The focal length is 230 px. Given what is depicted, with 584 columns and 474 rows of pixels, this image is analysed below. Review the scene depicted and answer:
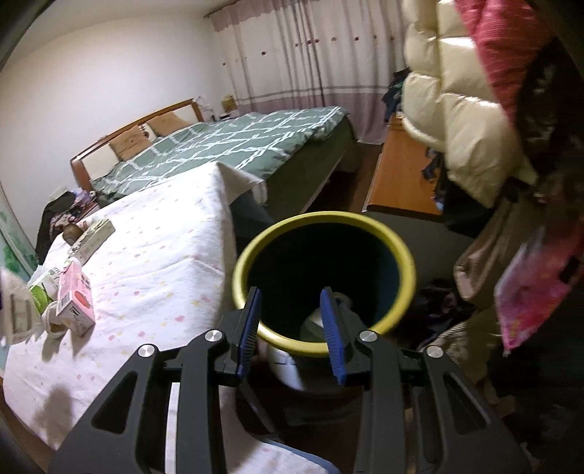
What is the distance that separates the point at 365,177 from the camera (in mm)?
2035

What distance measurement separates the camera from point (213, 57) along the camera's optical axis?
8.490 ft

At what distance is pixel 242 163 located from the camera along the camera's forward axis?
95.5cm

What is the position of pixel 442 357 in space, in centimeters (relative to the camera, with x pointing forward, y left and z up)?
(5.9, -5.6, -4.4)

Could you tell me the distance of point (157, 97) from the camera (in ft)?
6.923

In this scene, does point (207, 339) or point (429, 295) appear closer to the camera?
point (207, 339)

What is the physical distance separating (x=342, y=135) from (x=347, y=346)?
1941mm

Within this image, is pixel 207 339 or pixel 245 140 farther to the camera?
pixel 245 140

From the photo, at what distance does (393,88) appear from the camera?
5.286 feet

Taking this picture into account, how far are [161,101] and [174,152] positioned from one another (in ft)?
4.383

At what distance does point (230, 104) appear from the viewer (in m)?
3.103

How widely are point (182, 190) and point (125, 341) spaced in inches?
12.90

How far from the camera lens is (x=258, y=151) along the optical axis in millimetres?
1034

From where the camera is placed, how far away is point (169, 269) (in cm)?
25.1

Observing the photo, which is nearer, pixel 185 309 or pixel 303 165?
pixel 185 309

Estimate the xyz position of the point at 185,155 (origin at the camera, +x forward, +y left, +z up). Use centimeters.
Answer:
(150.1, 80.0, 63.3)

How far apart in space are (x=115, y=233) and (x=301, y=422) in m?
0.749

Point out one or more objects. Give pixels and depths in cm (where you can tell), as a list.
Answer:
- bin (321, 218): 36.3 cm
- orange wooden cabinet (398, 179): 68.1 cm
- pink carton (74, 295)
- green checked cover (233, 146)
